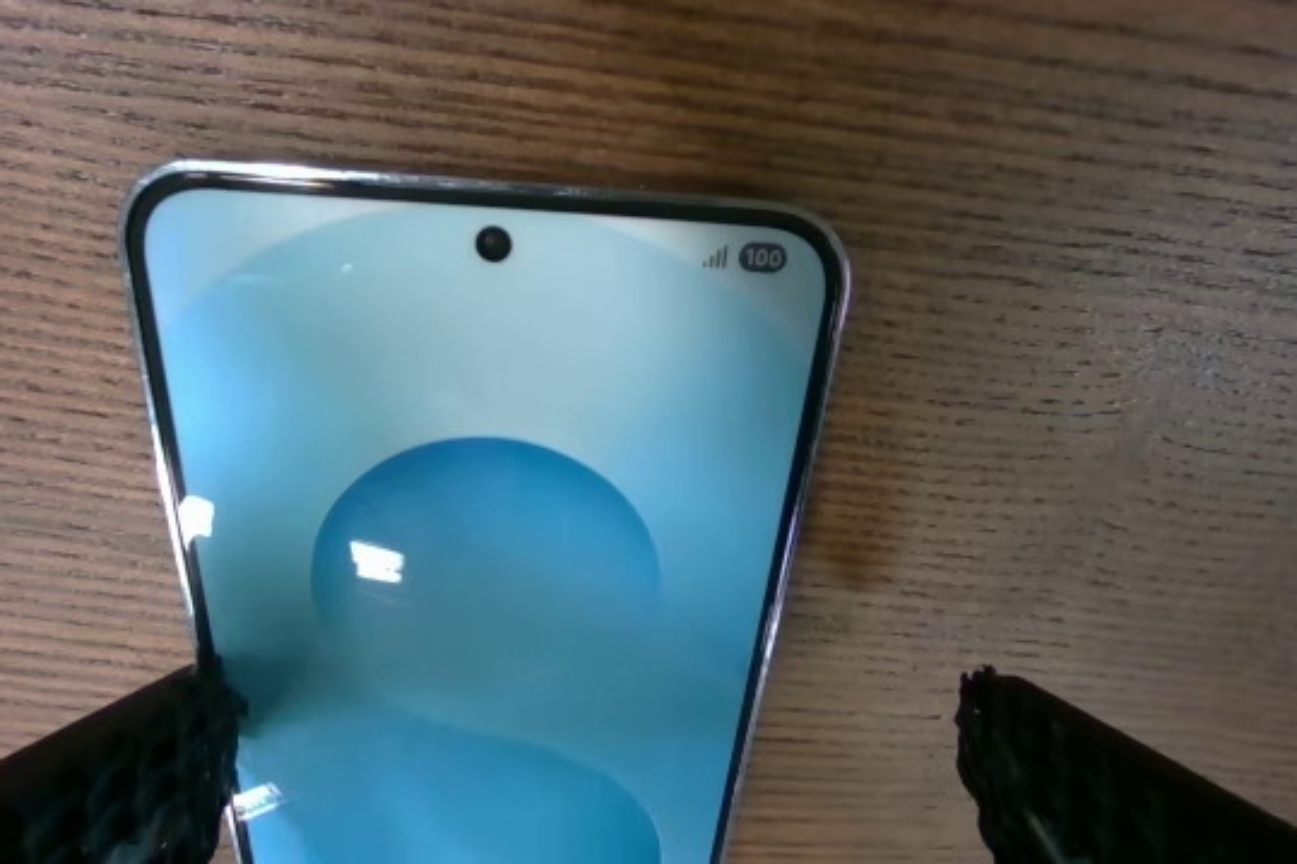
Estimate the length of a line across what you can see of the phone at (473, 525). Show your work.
True size: about 7.5 cm
Edge pixels: (167, 508), (792, 544)
Apparent size = sqrt((792 - 167)^2 + (544 - 508)^2) = 626 px
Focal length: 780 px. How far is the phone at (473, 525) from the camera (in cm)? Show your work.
Depth = focal length * true size / apparent size = 780 * 7.5 / 626 = 9.3 cm
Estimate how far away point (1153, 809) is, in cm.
6.6
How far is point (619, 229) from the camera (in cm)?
8.1
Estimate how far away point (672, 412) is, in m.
0.089
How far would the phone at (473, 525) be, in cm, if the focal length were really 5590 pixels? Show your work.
Depth = focal length * true size / apparent size = 5590 * 7.5 / 626 = 67.0 cm
